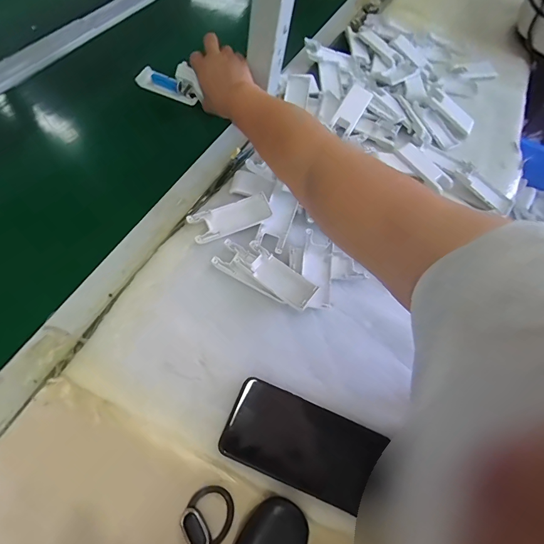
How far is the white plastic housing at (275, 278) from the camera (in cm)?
42.1
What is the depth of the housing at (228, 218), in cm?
44.6
